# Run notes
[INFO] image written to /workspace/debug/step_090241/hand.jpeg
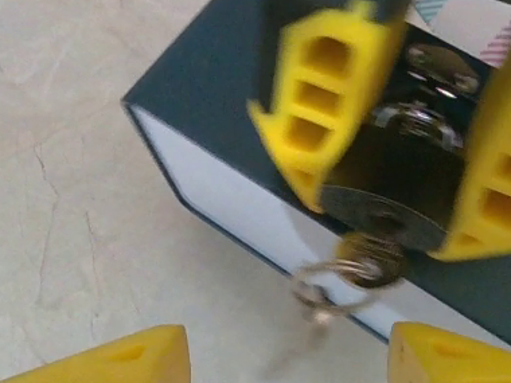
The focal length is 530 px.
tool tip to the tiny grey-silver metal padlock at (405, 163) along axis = 0.05 m
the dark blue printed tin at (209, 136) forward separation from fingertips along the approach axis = 0.08 m
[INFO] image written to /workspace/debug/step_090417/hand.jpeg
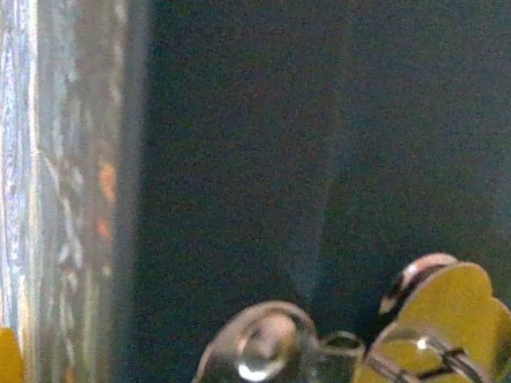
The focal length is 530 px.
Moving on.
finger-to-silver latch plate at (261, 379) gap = 0.04 m
